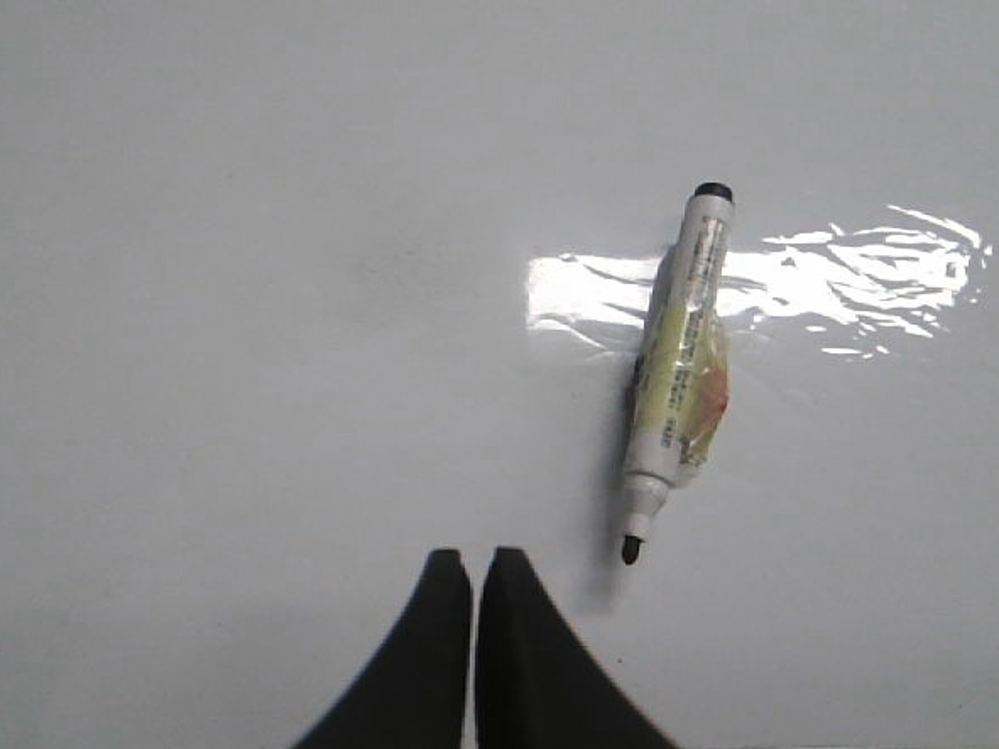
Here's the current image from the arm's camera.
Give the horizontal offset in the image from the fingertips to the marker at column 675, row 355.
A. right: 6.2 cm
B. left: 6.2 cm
A
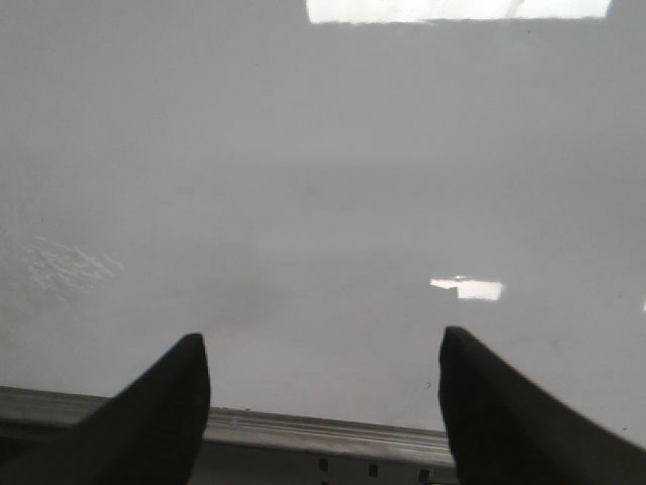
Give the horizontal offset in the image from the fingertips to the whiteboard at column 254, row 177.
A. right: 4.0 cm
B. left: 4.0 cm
B
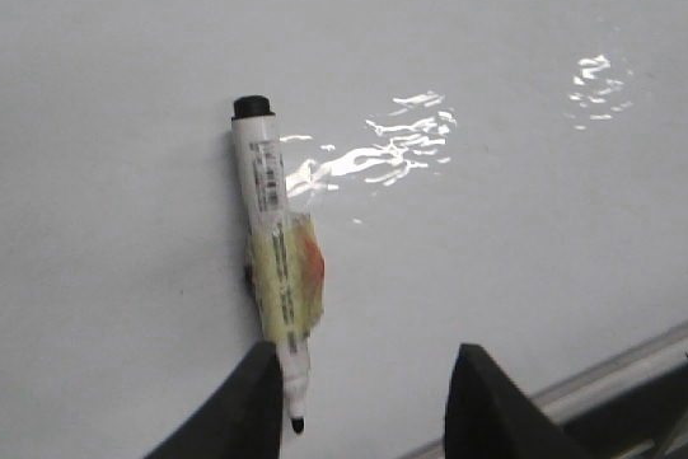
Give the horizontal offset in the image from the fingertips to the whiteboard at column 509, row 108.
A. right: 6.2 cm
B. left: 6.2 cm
A
